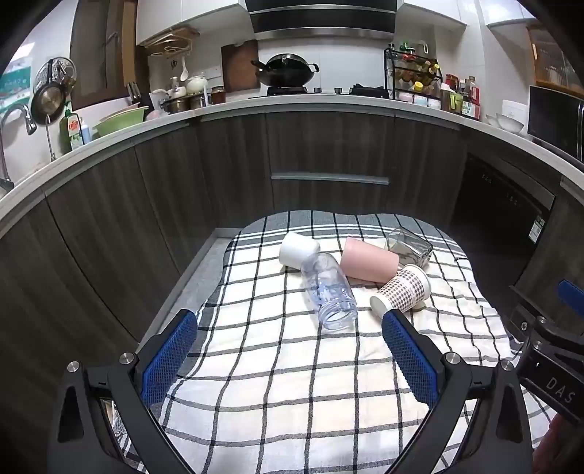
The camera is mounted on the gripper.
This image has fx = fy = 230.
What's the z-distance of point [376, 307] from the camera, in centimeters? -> Roughly 34 centimeters from the viewpoint.
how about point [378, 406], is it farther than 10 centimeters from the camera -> yes
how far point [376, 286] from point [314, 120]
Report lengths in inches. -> Estimated: 32 inches.
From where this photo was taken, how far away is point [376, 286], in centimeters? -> Maybe 40 centimeters.
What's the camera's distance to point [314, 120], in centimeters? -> The camera is 89 centimeters from point [314, 120].
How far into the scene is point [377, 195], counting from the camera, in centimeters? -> The camera is 106 centimeters from point [377, 195].
